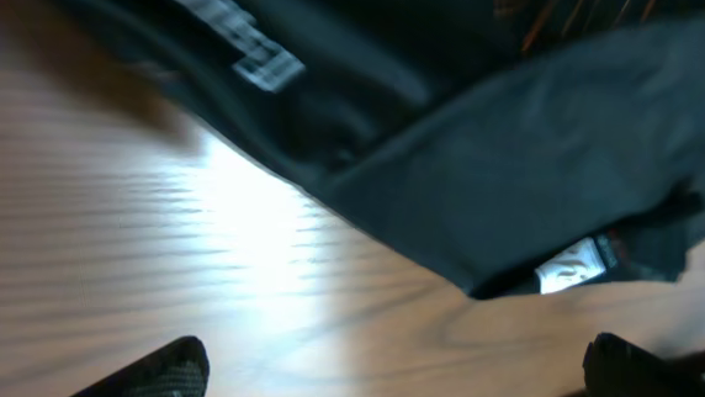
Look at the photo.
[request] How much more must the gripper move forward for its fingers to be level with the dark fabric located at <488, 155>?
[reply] Close to 7.9 cm.
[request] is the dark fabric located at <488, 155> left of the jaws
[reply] no
